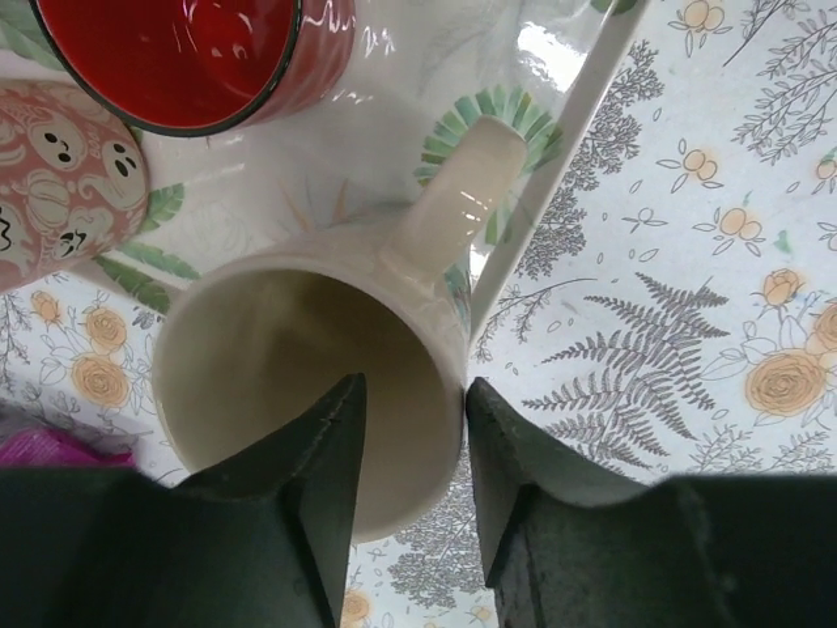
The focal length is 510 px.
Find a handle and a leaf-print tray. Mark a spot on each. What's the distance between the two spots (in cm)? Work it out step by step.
Handle: pixel (472, 183), depth: about 12.8 cm
Leaf-print tray: pixel (437, 64), depth: about 22.9 cm
Gap across the image: about 8.1 cm
Depth gap = 22.9 - 12.8 = 10.1 cm
Distance = sqrt(gap across the image^2 + depth gap^2) = sqrt(8.1^2 + 10.1^2) = 12.9 cm
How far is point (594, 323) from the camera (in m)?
0.28
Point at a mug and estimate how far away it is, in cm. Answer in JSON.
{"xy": [73, 177], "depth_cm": 21.3}
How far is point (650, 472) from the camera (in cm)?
30.7
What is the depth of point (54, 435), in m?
0.33
